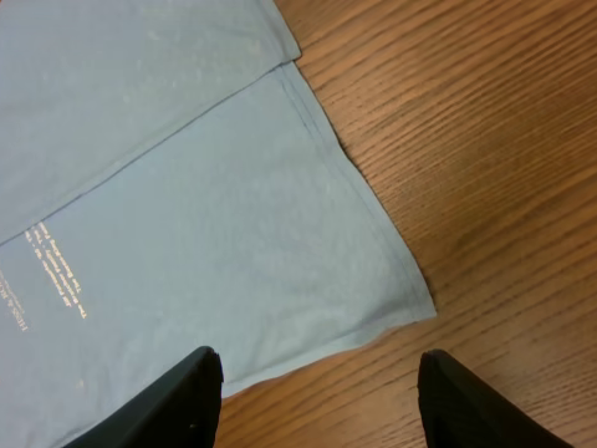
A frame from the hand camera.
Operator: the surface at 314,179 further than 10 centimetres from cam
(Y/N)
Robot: Y
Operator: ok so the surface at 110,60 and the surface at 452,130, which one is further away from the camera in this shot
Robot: the surface at 110,60
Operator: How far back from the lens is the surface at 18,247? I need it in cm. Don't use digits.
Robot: thirty-five centimetres
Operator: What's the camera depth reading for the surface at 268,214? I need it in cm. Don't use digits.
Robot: thirty centimetres
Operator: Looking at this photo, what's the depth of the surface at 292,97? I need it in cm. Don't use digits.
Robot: twenty-eight centimetres
